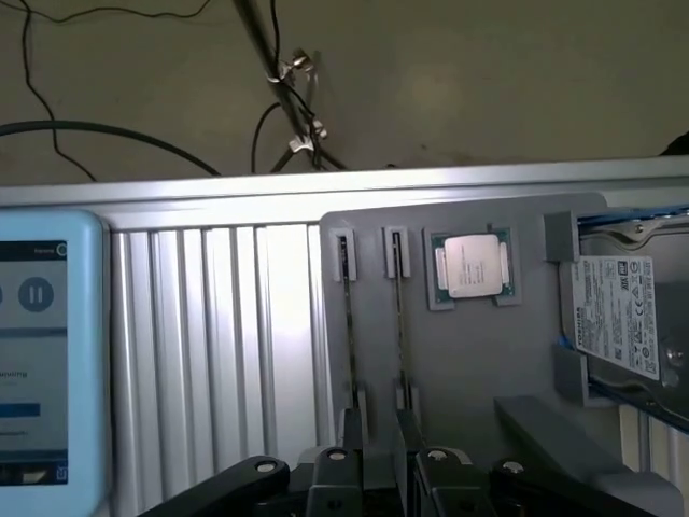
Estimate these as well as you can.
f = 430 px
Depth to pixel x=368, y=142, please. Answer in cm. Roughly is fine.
114 cm

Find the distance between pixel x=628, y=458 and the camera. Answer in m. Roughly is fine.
0.31 m

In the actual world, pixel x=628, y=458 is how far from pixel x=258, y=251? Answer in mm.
315 mm

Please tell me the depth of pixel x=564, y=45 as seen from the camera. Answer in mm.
1152 mm

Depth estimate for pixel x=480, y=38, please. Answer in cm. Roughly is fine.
115 cm

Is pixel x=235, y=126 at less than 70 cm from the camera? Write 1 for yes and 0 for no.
0

